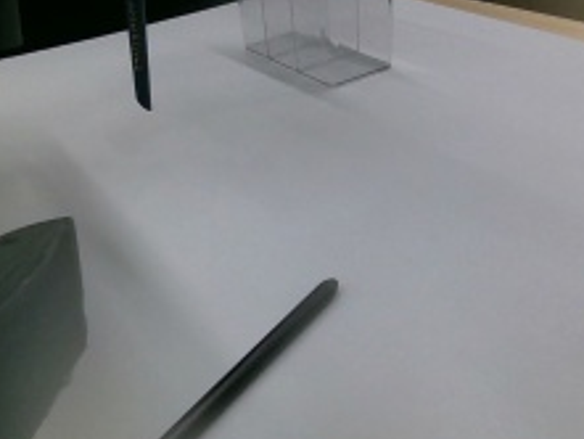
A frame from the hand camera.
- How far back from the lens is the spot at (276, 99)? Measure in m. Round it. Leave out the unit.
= 0.39
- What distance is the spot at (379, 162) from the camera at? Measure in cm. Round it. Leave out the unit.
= 31
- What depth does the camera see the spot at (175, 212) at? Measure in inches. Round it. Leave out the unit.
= 11
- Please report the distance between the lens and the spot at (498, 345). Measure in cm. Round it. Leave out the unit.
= 20
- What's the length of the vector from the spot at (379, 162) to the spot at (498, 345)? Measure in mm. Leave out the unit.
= 134
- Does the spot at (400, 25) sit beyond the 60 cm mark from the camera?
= no
